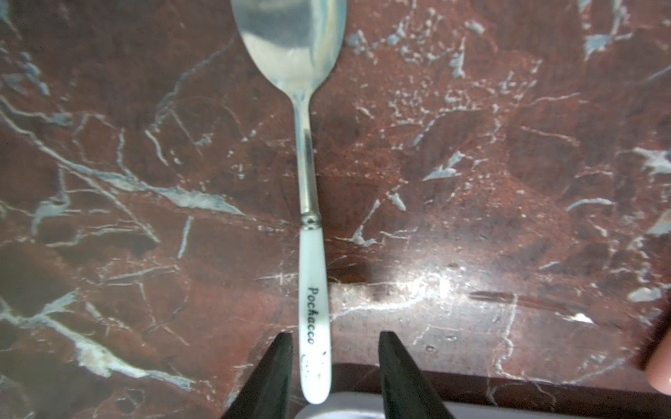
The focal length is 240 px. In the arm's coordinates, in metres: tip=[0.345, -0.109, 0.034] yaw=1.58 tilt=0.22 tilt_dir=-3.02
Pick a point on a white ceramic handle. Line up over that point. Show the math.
White ceramic handle: at (313, 271)
Spot straight below the gripper: (336, 308)
Error right in the picture ≈ -0.009 m
Error up in the picture ≈ 0.024 m
Picture right, in the arm's axes = (cos(yaw), sin(yaw)) = (cos(1.58), sin(1.58)) = (-0.009, 1.000)
Picture up, in the arm's axes = (-sin(yaw), cos(yaw)) = (-1.000, -0.009)
Move = error right × picture right + error up × picture up = -0.009 × (-0.009, 1.000) + 0.024 × (-1.000, -0.009) = (-0.024, -0.009) m
Target = tip + move = (0.345, -0.109) + (-0.024, -0.009) = (0.321, -0.118) m
Distance to move = √((-0.024)² + (-0.009)²) = 0.026 m
Already lined up (within 0.02 m)? 0.026 ≥ 0.02, so no
